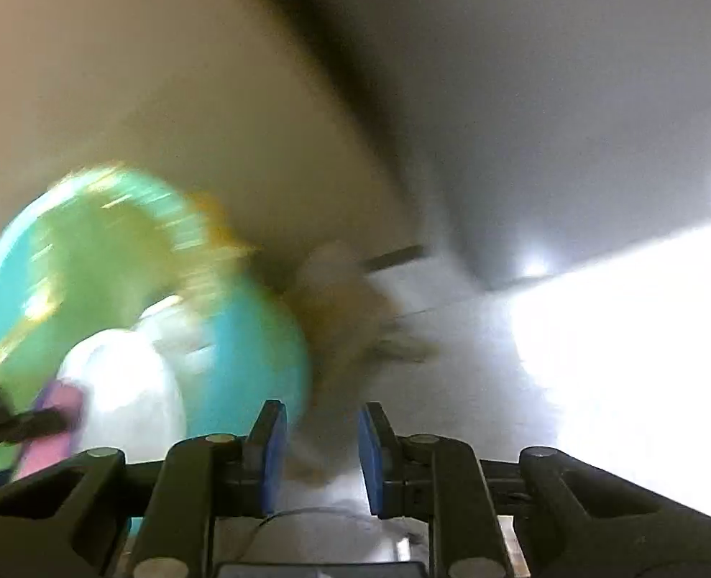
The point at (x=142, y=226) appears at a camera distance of 20 in.
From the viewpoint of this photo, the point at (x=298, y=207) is 23 in away.
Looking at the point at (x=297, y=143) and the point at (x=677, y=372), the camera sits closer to the point at (x=297, y=143).
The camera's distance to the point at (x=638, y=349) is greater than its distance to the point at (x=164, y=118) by 10 in.
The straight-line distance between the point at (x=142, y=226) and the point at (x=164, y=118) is 5 in.
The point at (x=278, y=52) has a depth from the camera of 15 in.
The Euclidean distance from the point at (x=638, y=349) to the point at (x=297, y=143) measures 21 in.
